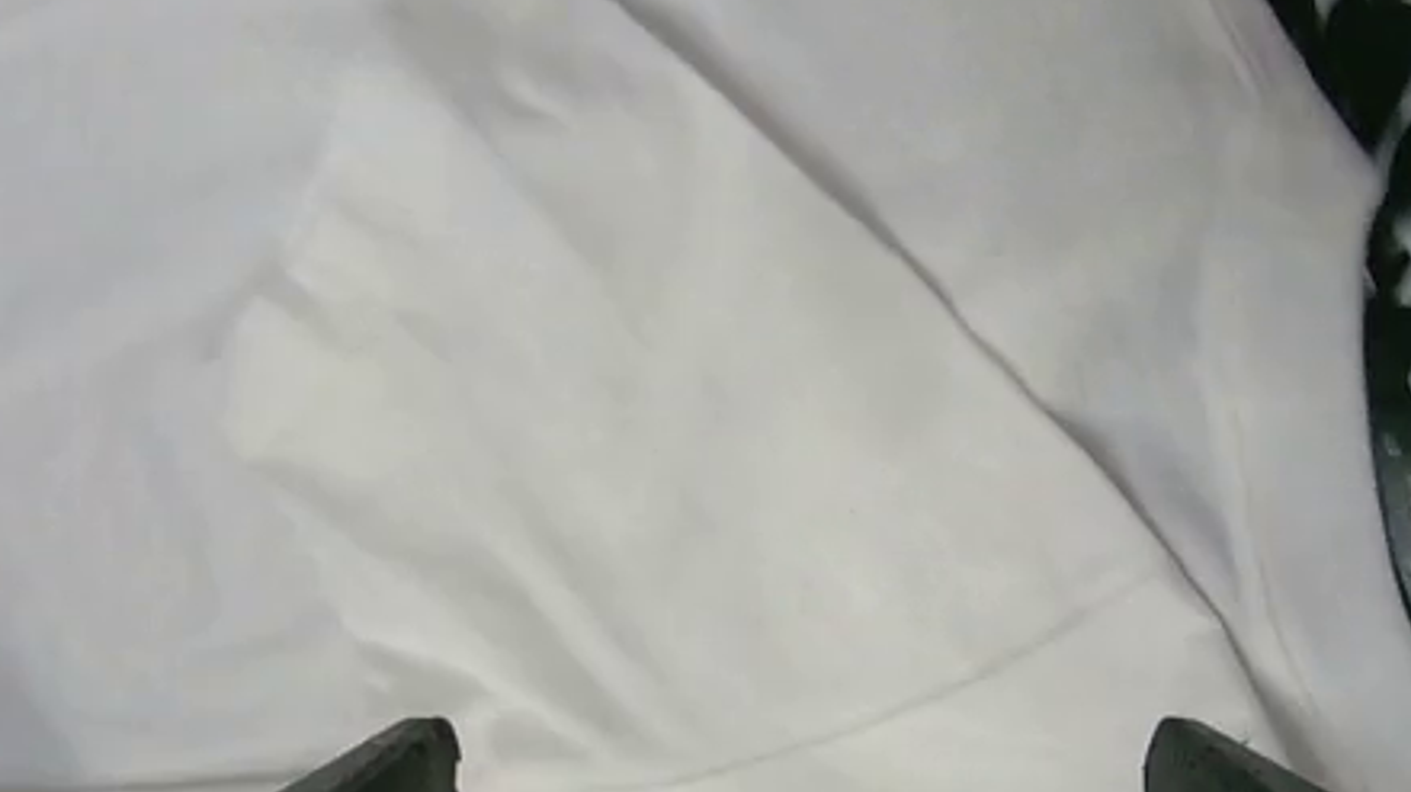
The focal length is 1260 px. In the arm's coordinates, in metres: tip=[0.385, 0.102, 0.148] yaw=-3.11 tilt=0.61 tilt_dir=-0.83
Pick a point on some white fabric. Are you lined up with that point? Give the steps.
White fabric: pixel (601, 363)
Spot straight below the gripper: (1073, 424)
Offset right in the image ≈ -0.114 m
Offset up in the image ≈ 0.003 m
Image right, in the arm's axes = (cos(yaw), sin(yaw)) = (cos(-3.11), sin(-3.11)) = (-1.000, -0.032)
Image up, in the arm's axes = (-sin(yaw), cos(yaw)) = (0.032, -1.000)
Move = offset right × image right + offset up × image up = -0.114 × (-1.000, -0.032) + 0.003 × (0.032, -1.000) = (0.114, 0.001) m
Goal = tip + move = (0.385, 0.102) + (0.114, 0.001) = (0.499, 0.103) m
Distance to move = √(0.114² + 0.001²) = 0.114 m
Lined up (within 0.02 m)? 0.114 ≥ 0.02, so no
